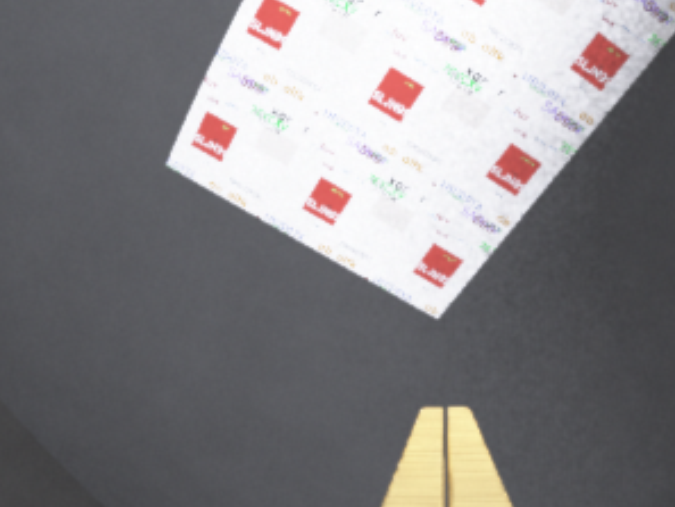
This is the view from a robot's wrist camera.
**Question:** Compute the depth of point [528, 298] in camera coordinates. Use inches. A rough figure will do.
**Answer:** Around 17 inches.

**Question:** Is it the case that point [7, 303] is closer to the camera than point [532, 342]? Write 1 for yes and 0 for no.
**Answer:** 0

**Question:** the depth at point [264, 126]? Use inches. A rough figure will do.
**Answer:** Around 16 inches.

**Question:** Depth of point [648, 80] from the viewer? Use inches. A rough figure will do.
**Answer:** Around 13 inches.

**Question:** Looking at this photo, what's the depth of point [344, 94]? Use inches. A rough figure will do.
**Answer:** Around 15 inches.

